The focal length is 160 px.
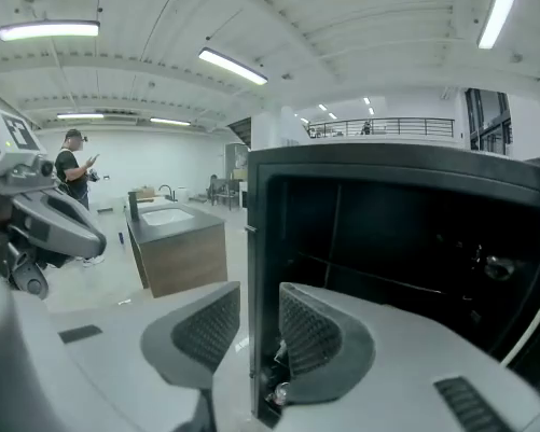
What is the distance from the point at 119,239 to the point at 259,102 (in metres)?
4.064

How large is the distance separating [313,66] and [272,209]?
3.145 meters

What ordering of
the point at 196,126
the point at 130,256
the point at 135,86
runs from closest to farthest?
the point at 130,256, the point at 135,86, the point at 196,126

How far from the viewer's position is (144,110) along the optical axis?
9.173ft

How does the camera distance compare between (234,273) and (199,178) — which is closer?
(234,273)

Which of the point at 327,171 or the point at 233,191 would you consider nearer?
the point at 327,171

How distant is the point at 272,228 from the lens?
9.18 inches

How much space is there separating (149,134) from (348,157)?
206.38 inches

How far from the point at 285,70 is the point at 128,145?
13.793 ft

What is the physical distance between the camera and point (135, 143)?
3.295m

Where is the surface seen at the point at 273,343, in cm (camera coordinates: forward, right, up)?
(32.8, 1.0, -29.2)

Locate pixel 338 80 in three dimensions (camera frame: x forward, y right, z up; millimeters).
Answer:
(2357, 1343, 2518)

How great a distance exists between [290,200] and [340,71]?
10.793ft

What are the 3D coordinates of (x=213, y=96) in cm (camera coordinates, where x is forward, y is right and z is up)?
(306.9, -128.7, 276.1)

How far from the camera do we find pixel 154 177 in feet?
12.640

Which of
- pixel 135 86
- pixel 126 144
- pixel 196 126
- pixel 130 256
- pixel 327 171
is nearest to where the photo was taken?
pixel 327 171

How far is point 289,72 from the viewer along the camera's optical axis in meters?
2.273

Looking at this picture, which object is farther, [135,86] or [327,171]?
[135,86]

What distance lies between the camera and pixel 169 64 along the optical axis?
5.749ft

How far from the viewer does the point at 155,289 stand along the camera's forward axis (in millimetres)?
680

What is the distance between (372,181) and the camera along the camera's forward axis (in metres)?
0.126

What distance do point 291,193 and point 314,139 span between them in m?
5.728

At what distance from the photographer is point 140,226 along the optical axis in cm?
74.4
